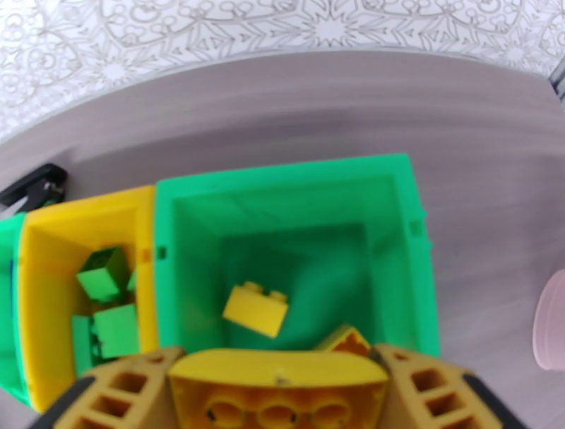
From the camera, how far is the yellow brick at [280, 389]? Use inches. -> 2.4 inches.
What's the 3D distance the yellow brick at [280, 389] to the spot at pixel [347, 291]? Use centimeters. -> 12.8 centimeters.
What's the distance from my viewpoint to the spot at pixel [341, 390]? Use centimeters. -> 6.2 centimeters.
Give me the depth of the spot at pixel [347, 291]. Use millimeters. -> 182 millimeters.
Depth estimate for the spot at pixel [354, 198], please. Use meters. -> 0.147 meters.
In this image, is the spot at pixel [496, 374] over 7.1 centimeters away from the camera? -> Yep.
